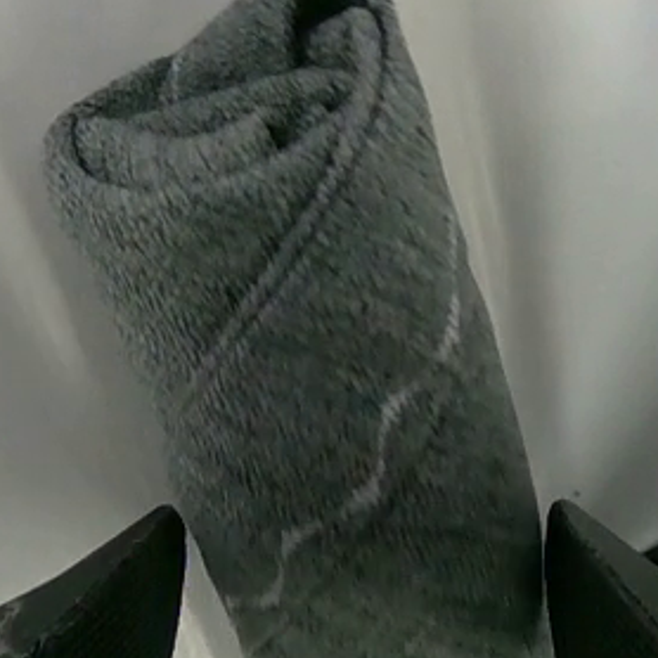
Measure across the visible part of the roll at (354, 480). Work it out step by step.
Real span ≈ 4.7 cm
Edges: (193, 533), (517, 428)
Apparent span = √((517 - 193)² + (533 - 428)²) = 341 px
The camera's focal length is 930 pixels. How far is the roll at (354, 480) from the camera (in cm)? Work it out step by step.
Distance = focal length · real span / apparent span = 930 · 4.7 / 341 = 12.8 cm
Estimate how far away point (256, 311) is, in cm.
10.7
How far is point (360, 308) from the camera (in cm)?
10.8
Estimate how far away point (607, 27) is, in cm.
15.2
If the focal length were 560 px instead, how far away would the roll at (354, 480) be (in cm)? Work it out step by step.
Distance = focal length · real span / apparent span = 560 · 4.7 / 341 = 7.7 cm
